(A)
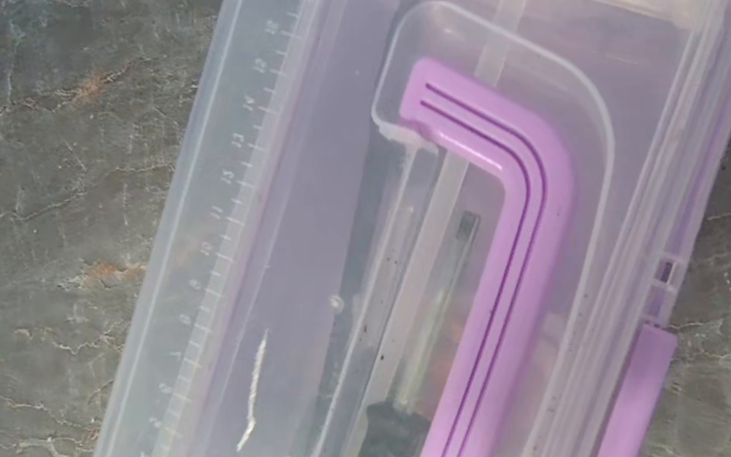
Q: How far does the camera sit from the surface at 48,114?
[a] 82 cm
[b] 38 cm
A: [b] 38 cm
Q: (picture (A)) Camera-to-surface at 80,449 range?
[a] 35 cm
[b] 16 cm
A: [a] 35 cm
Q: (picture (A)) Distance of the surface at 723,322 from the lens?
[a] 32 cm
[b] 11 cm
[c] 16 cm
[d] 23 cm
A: [d] 23 cm
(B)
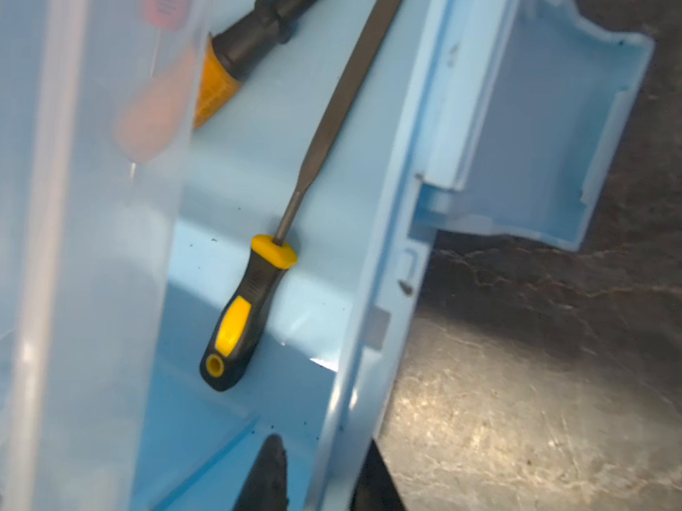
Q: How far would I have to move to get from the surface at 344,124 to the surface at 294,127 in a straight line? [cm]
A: 2 cm.
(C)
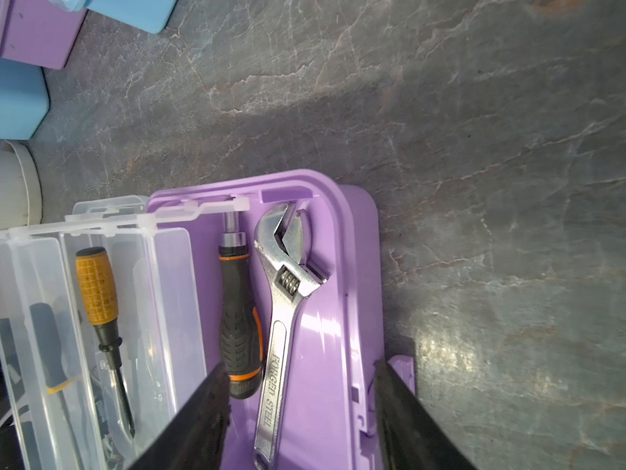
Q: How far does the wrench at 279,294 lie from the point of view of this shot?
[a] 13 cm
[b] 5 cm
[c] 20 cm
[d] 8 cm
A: [c] 20 cm
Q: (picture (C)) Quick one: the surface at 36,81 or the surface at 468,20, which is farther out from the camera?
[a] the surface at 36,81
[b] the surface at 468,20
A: [a] the surface at 36,81
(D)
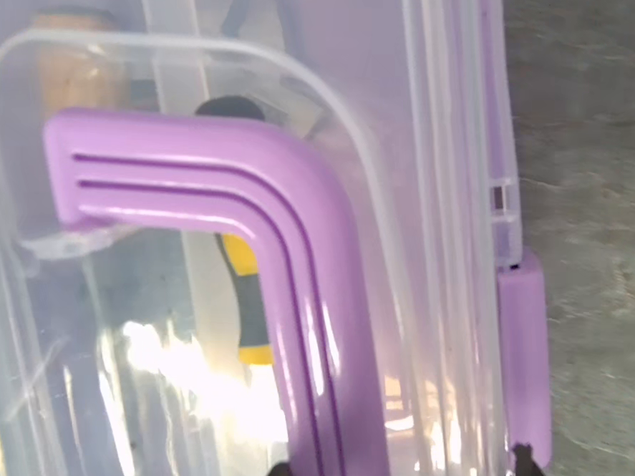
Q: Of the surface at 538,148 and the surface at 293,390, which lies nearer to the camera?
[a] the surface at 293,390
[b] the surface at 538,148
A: [a] the surface at 293,390
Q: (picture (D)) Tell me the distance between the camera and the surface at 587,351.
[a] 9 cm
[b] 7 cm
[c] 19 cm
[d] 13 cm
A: [c] 19 cm
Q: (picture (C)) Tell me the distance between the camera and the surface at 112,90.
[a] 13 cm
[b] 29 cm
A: [b] 29 cm
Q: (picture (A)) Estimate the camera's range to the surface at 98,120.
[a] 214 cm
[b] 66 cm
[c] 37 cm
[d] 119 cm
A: [c] 37 cm
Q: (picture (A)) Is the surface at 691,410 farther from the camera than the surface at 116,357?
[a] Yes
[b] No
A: [b] No
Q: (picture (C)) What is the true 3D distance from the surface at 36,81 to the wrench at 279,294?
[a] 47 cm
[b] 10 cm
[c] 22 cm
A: [a] 47 cm
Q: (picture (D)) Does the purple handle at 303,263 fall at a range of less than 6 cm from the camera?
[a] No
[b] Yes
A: [a] No
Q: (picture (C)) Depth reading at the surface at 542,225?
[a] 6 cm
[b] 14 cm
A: [b] 14 cm
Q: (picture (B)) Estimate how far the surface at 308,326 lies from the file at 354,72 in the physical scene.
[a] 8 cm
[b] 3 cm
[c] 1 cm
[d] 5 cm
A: [a] 8 cm
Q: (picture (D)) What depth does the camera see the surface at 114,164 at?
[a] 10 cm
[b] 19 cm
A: [a] 10 cm
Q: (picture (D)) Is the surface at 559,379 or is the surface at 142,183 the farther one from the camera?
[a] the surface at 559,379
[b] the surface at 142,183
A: [a] the surface at 559,379
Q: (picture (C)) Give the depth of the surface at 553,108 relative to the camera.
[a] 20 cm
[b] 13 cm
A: [b] 13 cm
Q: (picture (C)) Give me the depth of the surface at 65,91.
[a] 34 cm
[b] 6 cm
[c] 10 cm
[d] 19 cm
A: [a] 34 cm
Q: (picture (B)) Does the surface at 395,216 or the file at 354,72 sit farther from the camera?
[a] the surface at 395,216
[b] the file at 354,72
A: [b] the file at 354,72
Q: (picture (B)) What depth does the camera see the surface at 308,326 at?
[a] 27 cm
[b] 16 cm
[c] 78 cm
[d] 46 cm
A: [b] 16 cm
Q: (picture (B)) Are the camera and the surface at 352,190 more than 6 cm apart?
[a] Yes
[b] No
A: [a] Yes
